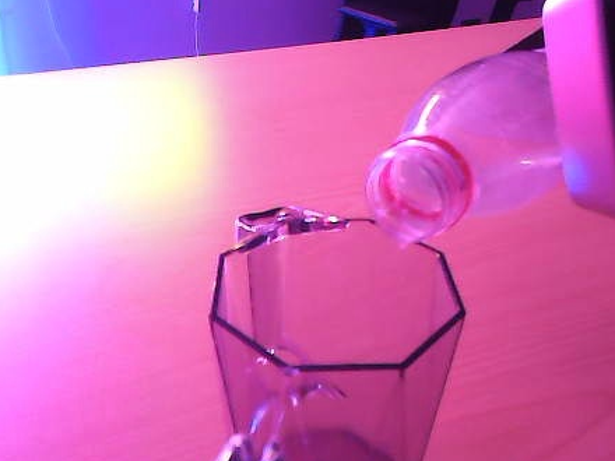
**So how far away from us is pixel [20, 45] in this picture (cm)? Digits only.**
169.6

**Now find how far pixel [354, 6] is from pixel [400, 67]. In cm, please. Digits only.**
85.3

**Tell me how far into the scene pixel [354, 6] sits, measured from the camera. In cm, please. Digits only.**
148.7

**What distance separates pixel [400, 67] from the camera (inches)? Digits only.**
27.9

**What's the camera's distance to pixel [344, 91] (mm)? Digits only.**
639

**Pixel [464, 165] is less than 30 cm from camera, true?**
yes

